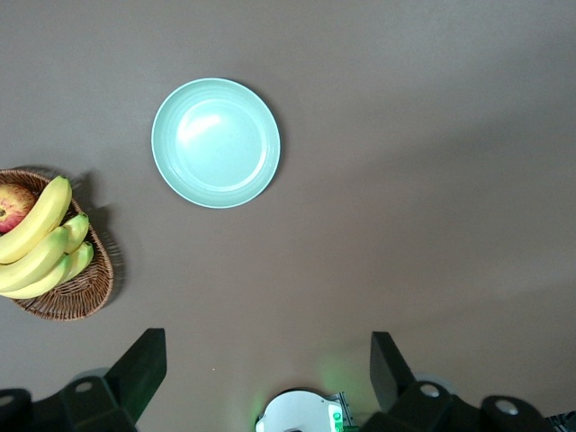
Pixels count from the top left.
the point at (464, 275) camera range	0.649 meters
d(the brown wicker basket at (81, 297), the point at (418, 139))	0.653 meters
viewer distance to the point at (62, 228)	0.525 meters
